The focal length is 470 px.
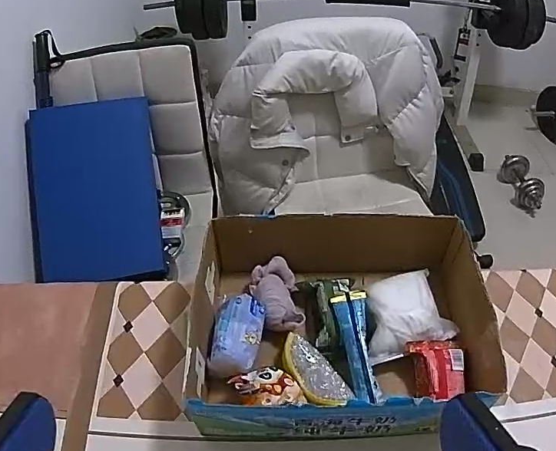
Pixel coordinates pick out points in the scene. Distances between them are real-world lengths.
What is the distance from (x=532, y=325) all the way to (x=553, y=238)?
1326mm

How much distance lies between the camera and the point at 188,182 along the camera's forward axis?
1.271 metres

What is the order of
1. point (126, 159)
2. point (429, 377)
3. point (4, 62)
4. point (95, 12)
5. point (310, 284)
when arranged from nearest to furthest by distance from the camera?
point (429, 377), point (310, 284), point (4, 62), point (126, 159), point (95, 12)

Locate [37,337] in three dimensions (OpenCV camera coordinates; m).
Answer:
(-0.357, 0.163, 0.615)

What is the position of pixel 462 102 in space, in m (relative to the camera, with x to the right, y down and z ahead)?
(0.908, -0.610, 2.120)

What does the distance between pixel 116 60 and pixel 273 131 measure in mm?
435

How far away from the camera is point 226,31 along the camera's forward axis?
1.757 metres

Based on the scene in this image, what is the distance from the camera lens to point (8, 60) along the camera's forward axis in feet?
2.954

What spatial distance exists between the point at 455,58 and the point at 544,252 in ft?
3.382

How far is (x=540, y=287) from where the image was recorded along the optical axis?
0.669m

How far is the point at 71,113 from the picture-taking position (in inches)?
40.63

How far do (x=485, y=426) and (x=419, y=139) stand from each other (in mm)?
1171

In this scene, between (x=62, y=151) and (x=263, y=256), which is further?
(x=62, y=151)

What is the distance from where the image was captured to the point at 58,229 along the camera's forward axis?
3.390 ft

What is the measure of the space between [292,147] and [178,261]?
0.404 meters

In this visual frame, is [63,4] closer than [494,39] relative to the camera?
Yes

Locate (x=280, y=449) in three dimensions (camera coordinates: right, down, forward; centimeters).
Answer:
(0.6, 26.6, 51.3)

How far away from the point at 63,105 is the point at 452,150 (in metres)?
1.507

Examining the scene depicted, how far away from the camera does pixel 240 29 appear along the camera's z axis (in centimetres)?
192.2

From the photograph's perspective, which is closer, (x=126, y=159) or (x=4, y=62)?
(x=4, y=62)

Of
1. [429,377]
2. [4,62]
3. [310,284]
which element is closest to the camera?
[429,377]

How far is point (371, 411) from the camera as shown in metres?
0.450

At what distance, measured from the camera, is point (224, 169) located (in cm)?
124.6
